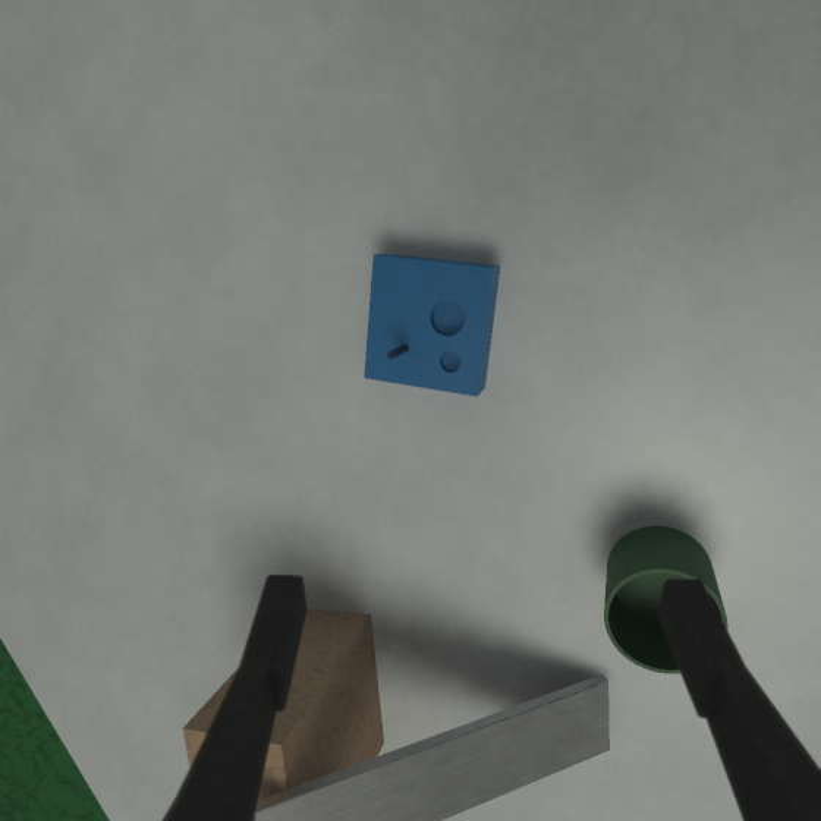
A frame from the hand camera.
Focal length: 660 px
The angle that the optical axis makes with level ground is 68°.
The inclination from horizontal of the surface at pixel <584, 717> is 40°.
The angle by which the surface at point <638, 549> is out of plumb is 0°.
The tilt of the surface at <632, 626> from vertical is 0°.
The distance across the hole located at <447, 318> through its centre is 2 centimetres.
